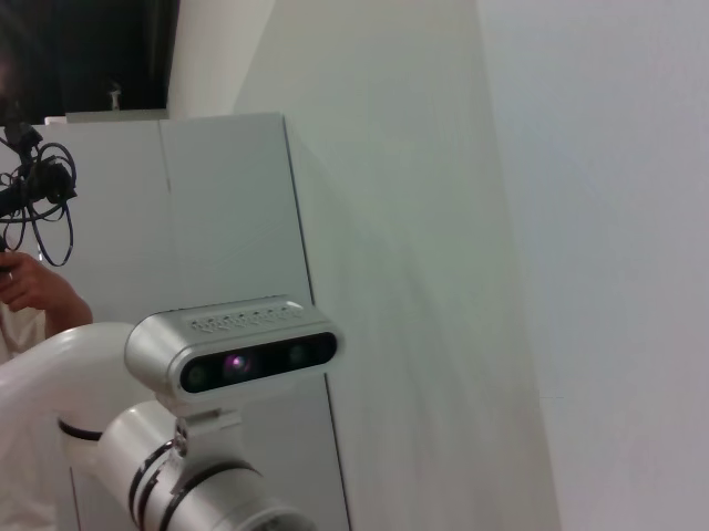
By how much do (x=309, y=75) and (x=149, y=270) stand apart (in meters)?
0.610

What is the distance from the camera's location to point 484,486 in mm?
1162

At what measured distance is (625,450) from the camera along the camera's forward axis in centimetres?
60.3

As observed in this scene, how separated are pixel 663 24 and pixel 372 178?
889mm

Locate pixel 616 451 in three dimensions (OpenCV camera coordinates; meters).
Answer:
(0.231, 0.167, 0.614)

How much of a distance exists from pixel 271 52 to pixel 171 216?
0.516m

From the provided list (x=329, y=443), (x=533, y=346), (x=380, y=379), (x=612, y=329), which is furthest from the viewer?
(x=329, y=443)

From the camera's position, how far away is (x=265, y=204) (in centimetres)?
175.8

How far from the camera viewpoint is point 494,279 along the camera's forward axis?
1.048 metres

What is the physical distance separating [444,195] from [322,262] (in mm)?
596

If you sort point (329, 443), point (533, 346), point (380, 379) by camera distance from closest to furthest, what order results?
1. point (533, 346)
2. point (380, 379)
3. point (329, 443)

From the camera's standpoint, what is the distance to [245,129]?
1763mm

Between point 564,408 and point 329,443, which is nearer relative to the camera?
point 564,408

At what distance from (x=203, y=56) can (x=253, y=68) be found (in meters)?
0.584

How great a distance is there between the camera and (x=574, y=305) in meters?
0.641

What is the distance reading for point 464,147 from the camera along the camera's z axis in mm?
1067

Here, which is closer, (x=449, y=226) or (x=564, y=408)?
(x=564, y=408)

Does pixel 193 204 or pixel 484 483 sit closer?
pixel 484 483

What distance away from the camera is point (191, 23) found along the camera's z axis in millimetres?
2523

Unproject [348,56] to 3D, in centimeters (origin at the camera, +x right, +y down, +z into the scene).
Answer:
(-2.8, -43.8, 139.2)

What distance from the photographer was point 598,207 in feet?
1.949

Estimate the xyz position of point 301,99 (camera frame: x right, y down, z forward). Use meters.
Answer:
(-0.147, -0.415, 1.644)

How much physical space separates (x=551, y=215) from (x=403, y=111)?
0.625m
